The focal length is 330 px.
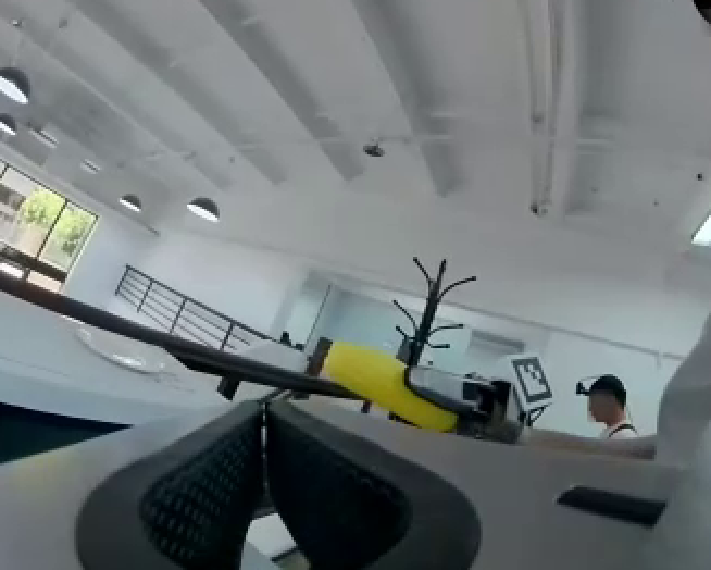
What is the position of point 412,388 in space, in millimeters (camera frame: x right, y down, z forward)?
(58, 103, 336)

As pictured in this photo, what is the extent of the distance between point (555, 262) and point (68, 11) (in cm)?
681.3

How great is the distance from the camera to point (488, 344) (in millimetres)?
5491

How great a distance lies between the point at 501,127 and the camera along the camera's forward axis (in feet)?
10.109

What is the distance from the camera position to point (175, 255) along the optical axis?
19.177 feet

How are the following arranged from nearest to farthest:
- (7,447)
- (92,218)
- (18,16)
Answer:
(7,447), (18,16), (92,218)

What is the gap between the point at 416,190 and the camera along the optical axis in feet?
15.767

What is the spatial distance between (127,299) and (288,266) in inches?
134.10

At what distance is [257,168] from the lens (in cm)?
513.4

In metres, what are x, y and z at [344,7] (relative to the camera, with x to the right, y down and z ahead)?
(0.041, -2.096, 2.037)

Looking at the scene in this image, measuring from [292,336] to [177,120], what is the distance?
13.858 ft

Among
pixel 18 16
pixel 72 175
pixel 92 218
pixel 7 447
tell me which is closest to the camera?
pixel 7 447

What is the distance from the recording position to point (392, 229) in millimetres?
4855

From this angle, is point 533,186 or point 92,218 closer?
point 533,186

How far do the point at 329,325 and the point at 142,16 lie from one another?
5.477 m

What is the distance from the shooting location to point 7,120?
310.9 centimetres

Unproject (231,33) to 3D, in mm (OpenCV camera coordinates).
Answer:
(-1117, -2543, 2574)

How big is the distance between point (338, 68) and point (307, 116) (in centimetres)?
89.8

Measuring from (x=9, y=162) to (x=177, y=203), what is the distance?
376.2 cm

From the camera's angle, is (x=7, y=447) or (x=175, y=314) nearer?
(x=7, y=447)

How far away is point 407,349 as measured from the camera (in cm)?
149.6

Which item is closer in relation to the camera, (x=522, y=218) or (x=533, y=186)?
(x=533, y=186)

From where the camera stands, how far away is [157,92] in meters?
3.709
